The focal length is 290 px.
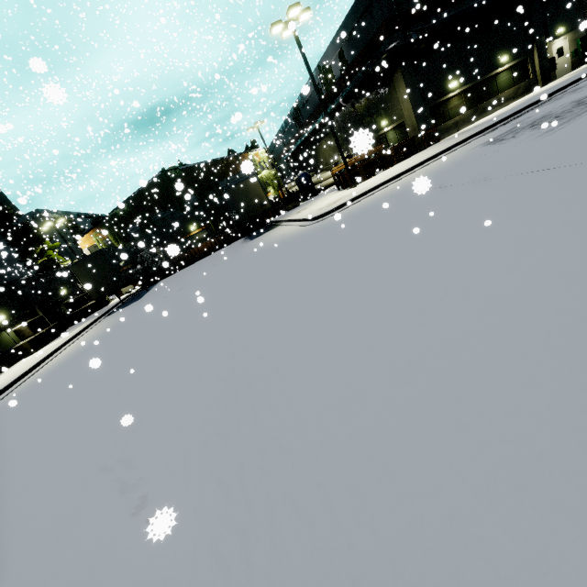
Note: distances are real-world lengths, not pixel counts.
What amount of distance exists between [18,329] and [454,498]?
26007 mm

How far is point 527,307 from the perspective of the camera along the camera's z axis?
2877mm

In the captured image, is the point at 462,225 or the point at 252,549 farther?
the point at 462,225

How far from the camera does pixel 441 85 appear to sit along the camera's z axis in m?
21.1

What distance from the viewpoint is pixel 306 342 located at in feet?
14.1

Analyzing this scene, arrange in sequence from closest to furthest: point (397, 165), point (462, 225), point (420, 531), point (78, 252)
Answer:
point (420, 531) → point (462, 225) → point (397, 165) → point (78, 252)

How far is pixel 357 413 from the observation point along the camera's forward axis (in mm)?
2676

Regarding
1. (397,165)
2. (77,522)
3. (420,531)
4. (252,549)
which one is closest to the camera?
(420,531)

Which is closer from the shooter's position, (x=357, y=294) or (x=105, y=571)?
(x=105, y=571)

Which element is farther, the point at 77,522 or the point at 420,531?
the point at 77,522

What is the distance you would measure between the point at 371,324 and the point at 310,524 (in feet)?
7.94

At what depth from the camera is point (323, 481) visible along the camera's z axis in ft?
7.32

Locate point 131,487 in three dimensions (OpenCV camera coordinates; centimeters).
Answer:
(-177, 212, 320)

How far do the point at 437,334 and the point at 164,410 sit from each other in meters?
3.96

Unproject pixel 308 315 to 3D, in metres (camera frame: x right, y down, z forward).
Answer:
(0.26, 0.39, 5.08)

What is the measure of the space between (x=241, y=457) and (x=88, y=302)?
102 feet

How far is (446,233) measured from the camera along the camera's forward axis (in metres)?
5.59

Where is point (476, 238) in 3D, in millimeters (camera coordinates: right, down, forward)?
(2995, -908, 4805)

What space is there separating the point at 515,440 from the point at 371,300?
2.79m

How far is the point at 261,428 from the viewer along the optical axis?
3086mm

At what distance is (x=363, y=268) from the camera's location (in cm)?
594

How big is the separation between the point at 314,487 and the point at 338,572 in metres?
0.56

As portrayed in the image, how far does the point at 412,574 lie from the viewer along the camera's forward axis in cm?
155
